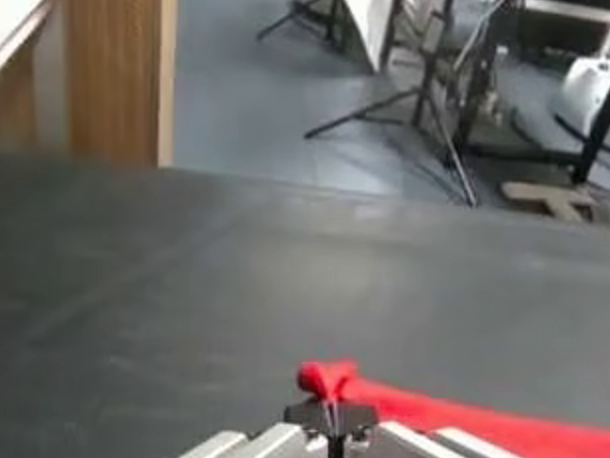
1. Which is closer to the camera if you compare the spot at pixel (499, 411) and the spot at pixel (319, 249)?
The spot at pixel (499, 411).
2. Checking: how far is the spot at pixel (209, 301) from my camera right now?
298 millimetres.
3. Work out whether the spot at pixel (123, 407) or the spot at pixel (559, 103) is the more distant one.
The spot at pixel (559, 103).
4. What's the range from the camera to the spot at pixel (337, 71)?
2909 millimetres.
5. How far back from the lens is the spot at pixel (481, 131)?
2570 millimetres.
